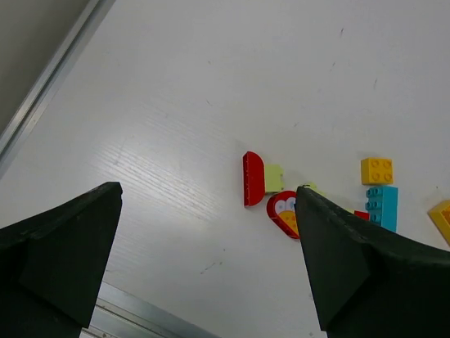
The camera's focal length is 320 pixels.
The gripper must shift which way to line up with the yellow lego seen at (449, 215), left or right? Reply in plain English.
From the hand's current position, the yellow lego seen at (449, 215) is to the right.
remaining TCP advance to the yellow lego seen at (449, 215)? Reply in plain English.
Looking down the gripper's axis, the fingertips are behind the yellow lego seen at (449, 215) by 0.113 m.
